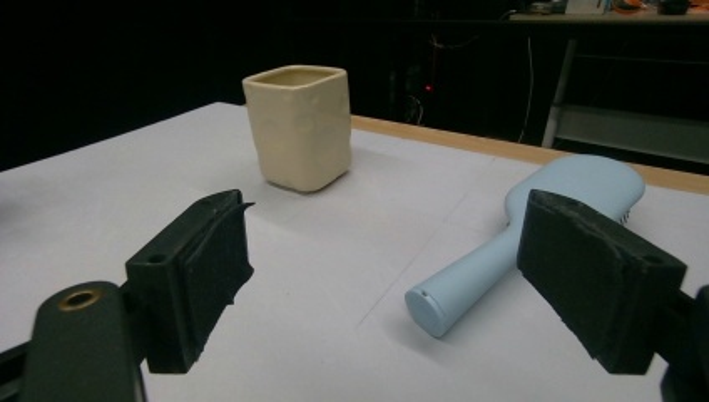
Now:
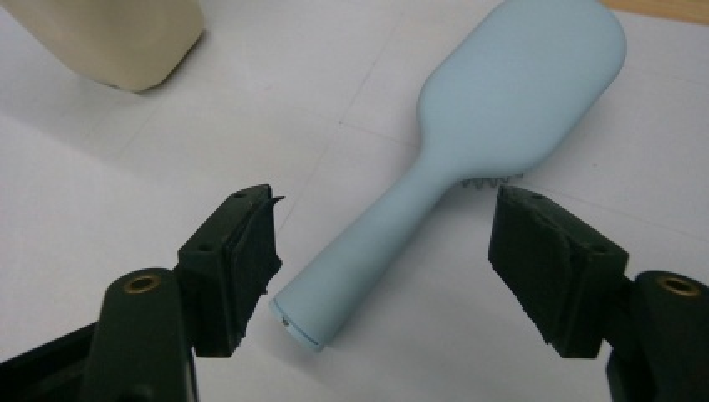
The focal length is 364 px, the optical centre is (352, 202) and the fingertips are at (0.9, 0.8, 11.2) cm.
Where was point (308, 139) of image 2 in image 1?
[421, 228]
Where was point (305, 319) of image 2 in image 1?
[438, 294]
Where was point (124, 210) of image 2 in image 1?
[288, 250]
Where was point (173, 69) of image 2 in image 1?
[327, 184]
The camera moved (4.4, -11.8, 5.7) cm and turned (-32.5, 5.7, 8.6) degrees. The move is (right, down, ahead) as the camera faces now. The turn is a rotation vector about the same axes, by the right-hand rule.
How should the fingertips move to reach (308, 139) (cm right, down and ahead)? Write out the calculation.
Same point in image 1: (421, 228)
Lens distortion: small
Without the rotation = (421, 228) rotated by (32.5, -5.7, -8.6) degrees = (376, -3)
Parallax in y = -3 - 139 = -142 px
Pixels from centre = -3 - 202 = -205 px
Depth = (focal length · move down - pixels from centre · move ahead) / parallax = (364 · (-11.8) - (-205) · 5.7) / (-142) = (-4295.2 - (-1168.5)) / (-142) = -3126.7 / (-142) = 22.0 cm
Right of the camera = (x - centre x) · depth / focal length = (308 - 352) · 22.0 / 364 = -2.7 cm
Down from the camera = (y - centre y) · depth / focal length = (139 - 202) · 22.0 / 364 = -3.8 cm
Offset = (right, down, depth) - fingertips = (-2.7, -3.8, 22.0) - (0.9, 0.8, 11.2) = (-3.6, -4.6, 10.8) cm
Between the fingers? no
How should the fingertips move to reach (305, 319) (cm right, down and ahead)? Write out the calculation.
Same point in image 1: (438, 294)
Lens distortion: small
Without the rotation = (438, 294) rotated by (32.5, -5.7, -8.6) degrees = (399, 71)
Parallax in y = 71 - 319 = -248 px
Pixels from centre = 71 - 202 = -131 px
Depth = (focal length · move down - pixels from centre · move ahead) / parallax = (364 · (-11.8) - (-131) · 5.7) / (-248) = (-4295.2 - (-746.7)) / (-248) = -3548.5 / (-248) = 14.3 cm
Right of the camera = (x - centre x) · depth / focal length = (305 - 352) · 14.3 / 364 = -1.8 cm
Down from the camera = (y - centre y) · depth / focal length = (319 - 202) · 14.3 / 364 = 4.6 cm
Offset = (right, down, depth) - fingertips = (-1.8, 4.6, 14.3) - (0.9, 0.8, 11.2) = (-2.7, 3.8, 3.1) cm
Between the fingers? no
